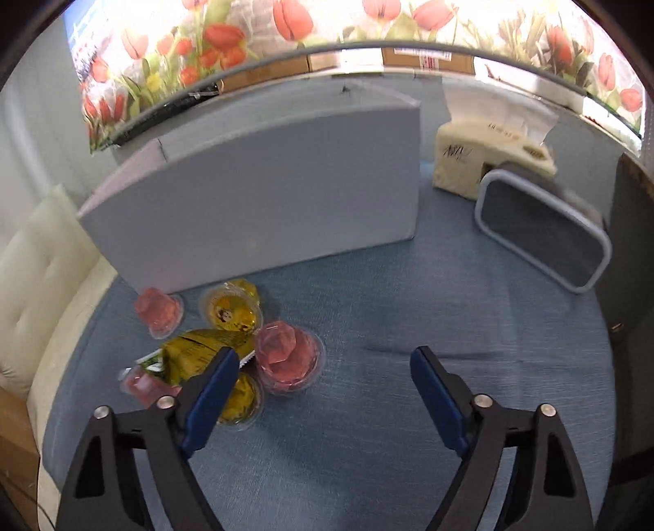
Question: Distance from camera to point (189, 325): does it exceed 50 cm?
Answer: no

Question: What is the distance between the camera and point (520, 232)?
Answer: It's about 16.7 cm away.

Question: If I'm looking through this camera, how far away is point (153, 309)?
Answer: I'd estimate 18.1 cm.

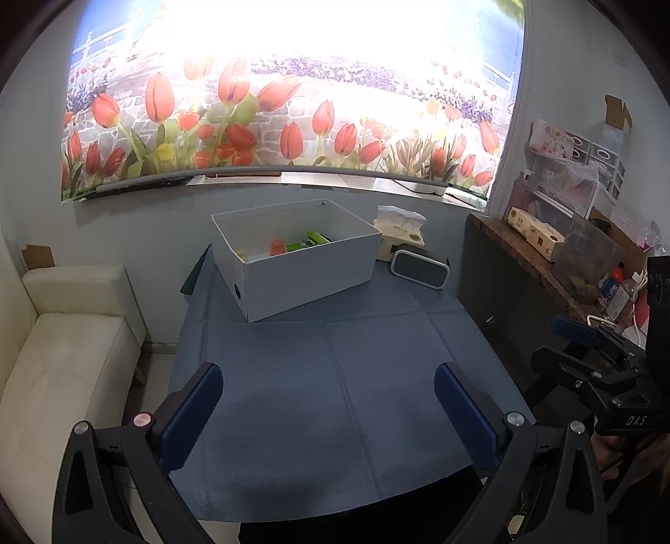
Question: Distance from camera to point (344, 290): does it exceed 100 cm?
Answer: no

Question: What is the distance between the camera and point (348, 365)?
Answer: It's about 38.3 cm away.

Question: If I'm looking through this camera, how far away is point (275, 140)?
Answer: I'd estimate 56.2 cm.

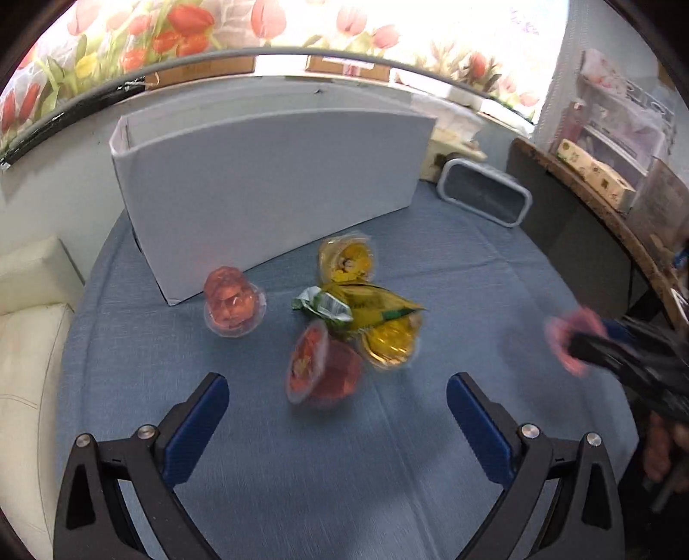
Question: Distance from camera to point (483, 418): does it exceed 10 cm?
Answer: no

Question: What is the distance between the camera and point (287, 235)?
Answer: It's about 20.8 cm away.

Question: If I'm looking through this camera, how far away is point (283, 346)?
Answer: I'd estimate 16.8 cm.

